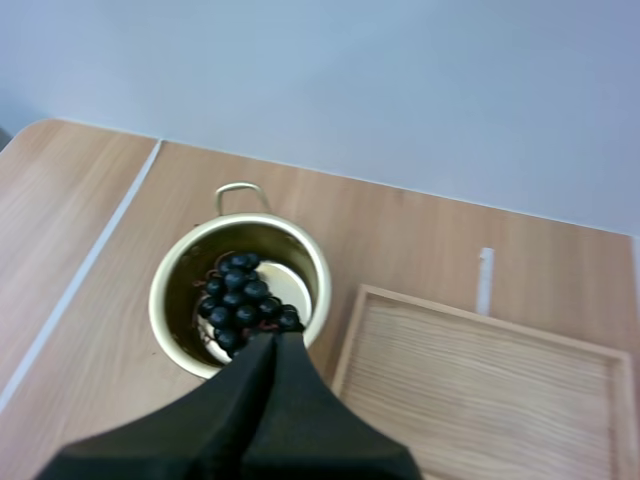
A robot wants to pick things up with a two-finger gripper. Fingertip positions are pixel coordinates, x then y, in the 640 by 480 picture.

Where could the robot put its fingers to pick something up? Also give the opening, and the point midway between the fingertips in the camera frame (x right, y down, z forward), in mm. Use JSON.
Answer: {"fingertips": [[469, 334], [474, 307]], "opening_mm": 30, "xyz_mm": [154, 80, 399]}

